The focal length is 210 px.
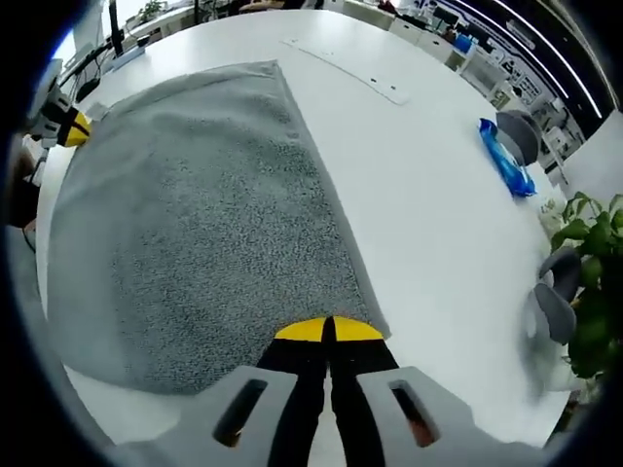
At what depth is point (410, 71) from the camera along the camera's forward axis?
32.1cm

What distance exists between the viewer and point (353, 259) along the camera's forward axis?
5.37 inches

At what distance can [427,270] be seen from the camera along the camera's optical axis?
5.84 inches

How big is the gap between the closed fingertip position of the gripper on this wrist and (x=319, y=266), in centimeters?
3.4

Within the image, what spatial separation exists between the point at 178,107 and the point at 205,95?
0.035 meters

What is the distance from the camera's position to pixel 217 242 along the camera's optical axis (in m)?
0.121

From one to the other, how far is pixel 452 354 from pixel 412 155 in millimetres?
199

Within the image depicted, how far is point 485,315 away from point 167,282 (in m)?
0.273

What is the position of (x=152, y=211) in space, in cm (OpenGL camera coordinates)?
(-13.0, 1.2, -11.8)

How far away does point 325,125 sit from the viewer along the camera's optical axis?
0.607 ft

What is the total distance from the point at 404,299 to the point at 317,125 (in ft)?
0.558

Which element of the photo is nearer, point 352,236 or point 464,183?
point 352,236

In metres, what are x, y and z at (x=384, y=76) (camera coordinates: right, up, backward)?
(0.107, 0.259, -0.271)

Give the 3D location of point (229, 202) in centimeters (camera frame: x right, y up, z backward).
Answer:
(-6.4, 1.7, -13.2)

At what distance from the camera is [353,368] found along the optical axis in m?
0.064

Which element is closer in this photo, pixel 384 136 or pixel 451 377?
pixel 451 377

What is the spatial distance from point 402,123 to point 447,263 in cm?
17.2

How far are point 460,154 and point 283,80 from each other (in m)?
0.255

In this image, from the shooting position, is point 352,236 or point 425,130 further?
point 425,130

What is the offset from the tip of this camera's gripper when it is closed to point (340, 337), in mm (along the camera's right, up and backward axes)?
(-3, 5, 43)

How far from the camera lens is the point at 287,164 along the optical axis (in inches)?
5.98

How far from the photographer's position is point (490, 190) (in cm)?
21.7

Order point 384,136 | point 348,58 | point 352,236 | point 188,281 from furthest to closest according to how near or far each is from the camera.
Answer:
1. point 348,58
2. point 384,136
3. point 352,236
4. point 188,281

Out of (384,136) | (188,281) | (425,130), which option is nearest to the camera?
(188,281)

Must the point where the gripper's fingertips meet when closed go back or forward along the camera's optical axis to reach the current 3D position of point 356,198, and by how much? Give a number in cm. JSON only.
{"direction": "forward", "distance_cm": 3.1}

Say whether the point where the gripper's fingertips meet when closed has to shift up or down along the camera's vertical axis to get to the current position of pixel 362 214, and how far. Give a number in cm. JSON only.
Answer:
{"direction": "up", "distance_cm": 6.5}

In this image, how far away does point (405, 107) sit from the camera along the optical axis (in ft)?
0.777
